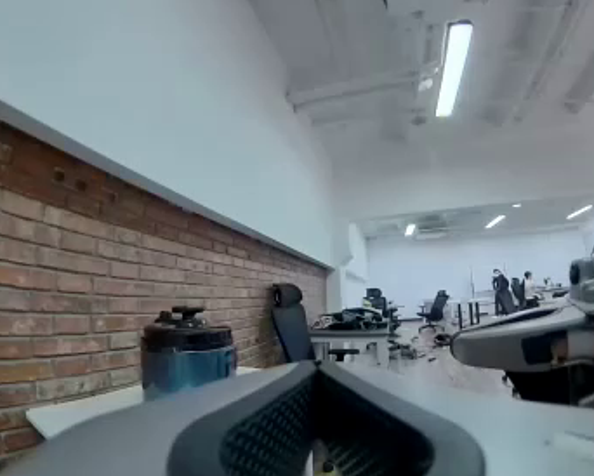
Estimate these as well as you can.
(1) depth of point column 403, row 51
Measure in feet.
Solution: ~6.6ft
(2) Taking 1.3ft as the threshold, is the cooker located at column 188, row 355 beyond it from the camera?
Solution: yes
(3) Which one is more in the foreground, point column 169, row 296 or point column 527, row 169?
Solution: point column 169, row 296
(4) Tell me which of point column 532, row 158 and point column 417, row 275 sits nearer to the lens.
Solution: point column 532, row 158
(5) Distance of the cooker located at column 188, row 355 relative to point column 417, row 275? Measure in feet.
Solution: ~18.3ft
